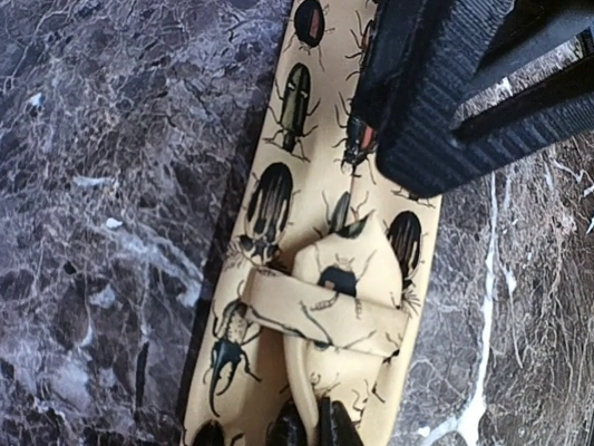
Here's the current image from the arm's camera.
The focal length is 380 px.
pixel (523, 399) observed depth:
0.132 m
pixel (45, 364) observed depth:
0.078 m
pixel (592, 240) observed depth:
0.174 m
